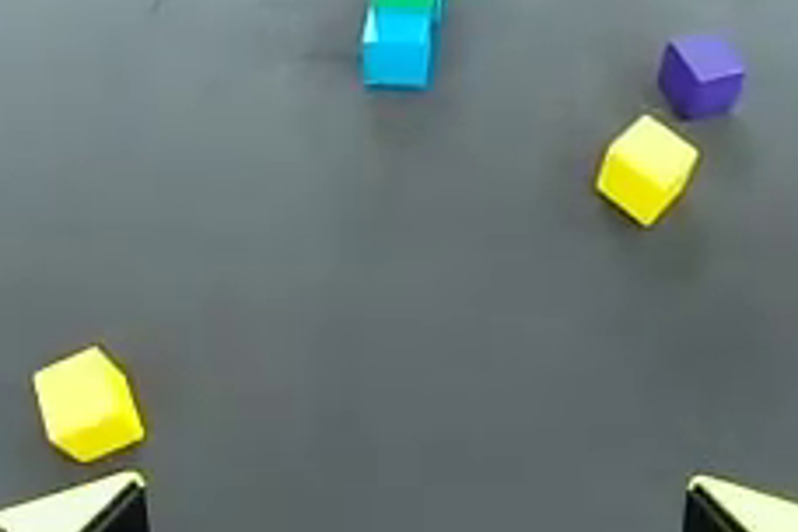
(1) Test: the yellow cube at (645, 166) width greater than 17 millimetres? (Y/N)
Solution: Y
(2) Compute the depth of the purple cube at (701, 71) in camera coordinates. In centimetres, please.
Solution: 33.2 centimetres
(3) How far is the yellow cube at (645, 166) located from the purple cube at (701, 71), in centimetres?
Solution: 6.9 centimetres
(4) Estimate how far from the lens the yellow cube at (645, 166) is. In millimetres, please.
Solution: 303 millimetres
